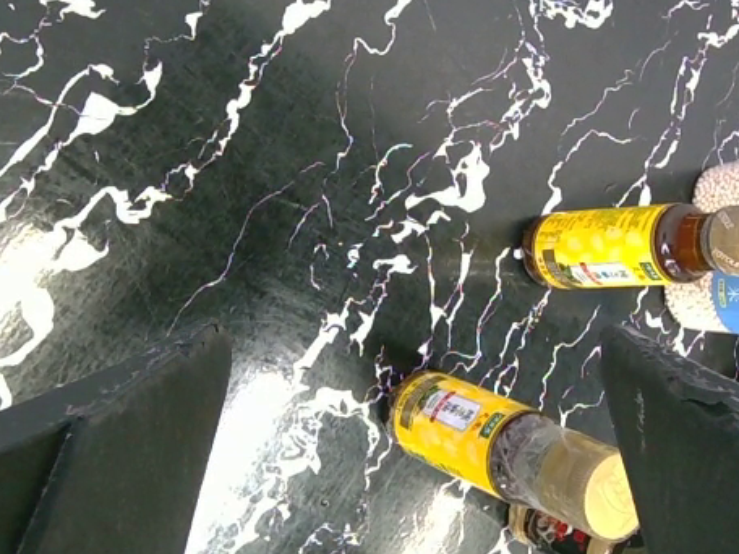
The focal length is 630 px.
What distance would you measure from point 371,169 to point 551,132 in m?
0.120

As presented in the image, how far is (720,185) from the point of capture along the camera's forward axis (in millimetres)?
393

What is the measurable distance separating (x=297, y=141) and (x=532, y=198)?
0.142 meters

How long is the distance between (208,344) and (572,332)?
288 millimetres

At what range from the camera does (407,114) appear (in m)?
0.338

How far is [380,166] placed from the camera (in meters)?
0.332

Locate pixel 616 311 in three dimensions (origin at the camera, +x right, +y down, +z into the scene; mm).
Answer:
(157, 22, 389)

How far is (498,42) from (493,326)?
16.5 cm

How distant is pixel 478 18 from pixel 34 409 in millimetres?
327

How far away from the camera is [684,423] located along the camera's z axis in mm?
101

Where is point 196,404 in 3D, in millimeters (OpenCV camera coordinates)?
(-34, 25, 130)

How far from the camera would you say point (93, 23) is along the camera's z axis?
28.4 cm

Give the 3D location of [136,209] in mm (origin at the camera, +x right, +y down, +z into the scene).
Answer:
(-103, -30, 292)

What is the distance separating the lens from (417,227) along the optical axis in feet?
1.114

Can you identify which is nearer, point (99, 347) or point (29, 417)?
point (29, 417)

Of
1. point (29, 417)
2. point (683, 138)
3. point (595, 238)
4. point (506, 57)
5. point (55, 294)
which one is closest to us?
point (29, 417)

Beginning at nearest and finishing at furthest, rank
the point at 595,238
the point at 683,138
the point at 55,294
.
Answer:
the point at 55,294
the point at 595,238
the point at 683,138

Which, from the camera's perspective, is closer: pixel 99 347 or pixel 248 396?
pixel 99 347

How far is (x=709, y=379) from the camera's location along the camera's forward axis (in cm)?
10.3

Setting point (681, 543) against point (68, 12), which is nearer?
point (681, 543)

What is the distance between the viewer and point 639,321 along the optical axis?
0.395m

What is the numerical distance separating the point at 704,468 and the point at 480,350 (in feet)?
0.852

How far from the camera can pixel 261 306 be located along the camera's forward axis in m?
0.311
